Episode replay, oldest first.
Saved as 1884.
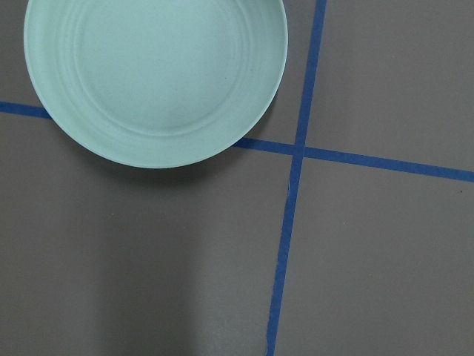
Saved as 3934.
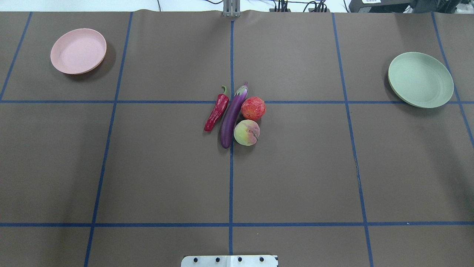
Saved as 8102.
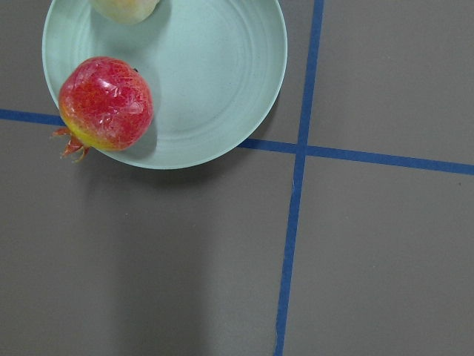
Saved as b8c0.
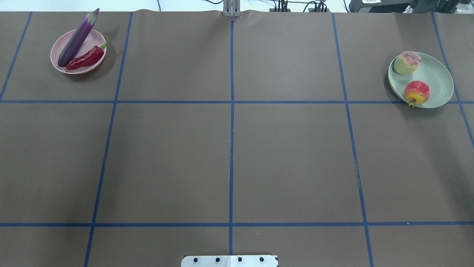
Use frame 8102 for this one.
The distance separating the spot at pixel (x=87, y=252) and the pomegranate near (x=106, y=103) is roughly 6.4 inches.
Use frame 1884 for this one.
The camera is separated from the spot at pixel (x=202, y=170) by 13.1 inches.
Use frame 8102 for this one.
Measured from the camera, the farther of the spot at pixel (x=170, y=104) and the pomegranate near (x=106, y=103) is the spot at pixel (x=170, y=104).
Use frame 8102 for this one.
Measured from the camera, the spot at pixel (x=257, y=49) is 13.5 inches away.
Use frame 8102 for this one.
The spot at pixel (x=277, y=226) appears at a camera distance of 13.8 inches.
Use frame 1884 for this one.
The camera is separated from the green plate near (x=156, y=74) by 12.8 inches.
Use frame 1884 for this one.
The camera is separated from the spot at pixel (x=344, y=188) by 13.3 inches.
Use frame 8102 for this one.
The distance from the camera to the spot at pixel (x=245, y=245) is 13.8 inches.
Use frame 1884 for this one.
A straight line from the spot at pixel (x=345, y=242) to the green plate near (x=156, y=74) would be 9.7 inches long.
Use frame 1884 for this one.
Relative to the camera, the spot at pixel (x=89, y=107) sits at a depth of 12.4 inches.
